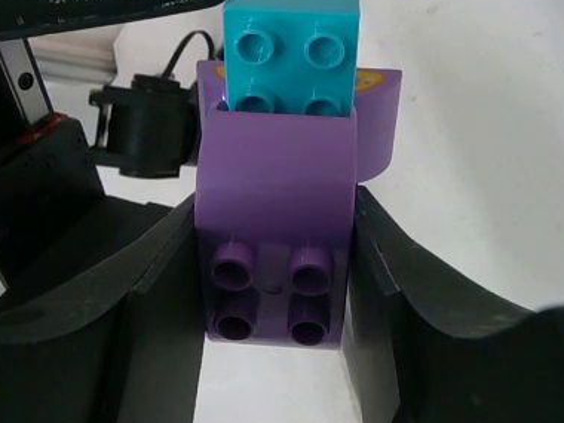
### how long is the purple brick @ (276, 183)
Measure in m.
0.052 metres

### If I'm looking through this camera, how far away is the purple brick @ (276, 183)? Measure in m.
0.117 metres

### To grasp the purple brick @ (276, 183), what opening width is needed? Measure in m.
0.032 metres

